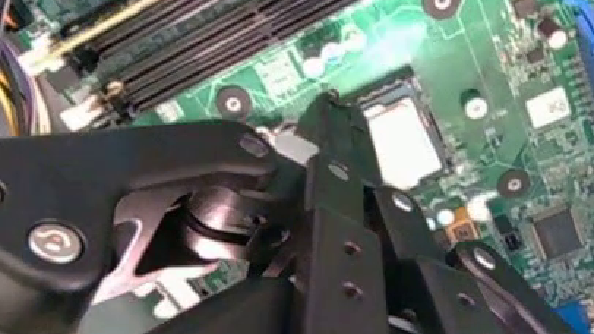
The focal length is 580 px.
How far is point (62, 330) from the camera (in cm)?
7.3
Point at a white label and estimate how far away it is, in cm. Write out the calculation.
Pixel: (547, 109)
Opposite edges: (530, 115), (567, 101)
Size in the image = sqrt((567 - 530)**2 + (115 - 101)**2) = 40 px
Physical size ~ 1.3 cm
Distance = focal length * physical size / size in the image = 580 * 1.3 / 40 = 18.9 cm
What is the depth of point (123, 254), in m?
0.10
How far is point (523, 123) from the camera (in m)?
0.20
